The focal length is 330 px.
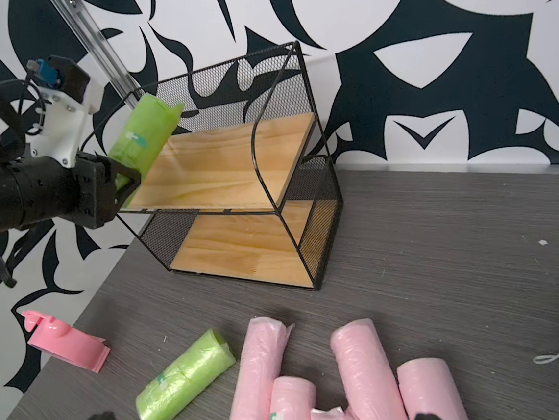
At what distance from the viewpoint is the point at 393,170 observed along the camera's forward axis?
1.847 ft

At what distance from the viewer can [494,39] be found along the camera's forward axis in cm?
41.5

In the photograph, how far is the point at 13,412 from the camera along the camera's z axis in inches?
21.01

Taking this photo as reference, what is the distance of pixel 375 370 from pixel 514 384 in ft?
0.433

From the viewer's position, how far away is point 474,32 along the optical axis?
0.418m

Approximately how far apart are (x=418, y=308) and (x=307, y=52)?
0.380 metres

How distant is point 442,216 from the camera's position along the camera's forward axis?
1.534 feet

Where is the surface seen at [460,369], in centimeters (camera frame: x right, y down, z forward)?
(19.0, 15.7, 34.0)

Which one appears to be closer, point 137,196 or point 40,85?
point 40,85

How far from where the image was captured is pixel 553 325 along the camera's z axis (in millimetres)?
336

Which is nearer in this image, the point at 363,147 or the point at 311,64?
the point at 311,64

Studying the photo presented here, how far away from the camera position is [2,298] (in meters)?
0.582

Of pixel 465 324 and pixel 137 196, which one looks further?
pixel 137 196

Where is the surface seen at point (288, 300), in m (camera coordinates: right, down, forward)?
(0.012, 0.124, 0.472)

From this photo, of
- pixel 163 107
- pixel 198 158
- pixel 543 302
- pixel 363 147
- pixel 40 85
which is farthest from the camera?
pixel 363 147

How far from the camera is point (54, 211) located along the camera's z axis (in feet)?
1.039

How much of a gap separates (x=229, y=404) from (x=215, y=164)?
296mm

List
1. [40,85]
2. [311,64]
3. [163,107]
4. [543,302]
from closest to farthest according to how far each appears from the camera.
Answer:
[40,85] → [543,302] → [163,107] → [311,64]

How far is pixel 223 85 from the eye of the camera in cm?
64.4

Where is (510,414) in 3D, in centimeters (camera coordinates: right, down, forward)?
(21.6, 18.0, 30.1)

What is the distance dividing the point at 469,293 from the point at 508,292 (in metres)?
0.039

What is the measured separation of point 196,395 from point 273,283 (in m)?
0.179

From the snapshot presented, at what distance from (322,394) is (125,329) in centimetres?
37.3
